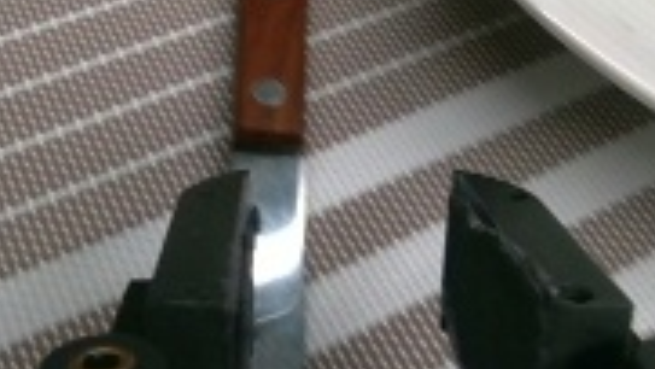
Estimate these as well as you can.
I'd like to know which is nearer the camera: pixel (237,139) or pixel (522,52).
pixel (237,139)
distance pixel (349,236) and pixel (237,139)
Roughly is fine.
0.03m
Tell me how far into the scene pixel (432,85) sits, measured from the camera. Roughly is fine.
0.16m
delta depth pixel (501,5) vs pixel (16,189)? Roughly is fine.
0.04m
Camera-to-pixel (349,236) range? Roughly is fine.
0.14m
distance from pixel (497,211) to pixel (16,189)? Roughly is fine.
0.09m
Tell me if pixel (497,211) is nearer to the camera than 0.2m. Write 1 for yes and 0 for no.
1
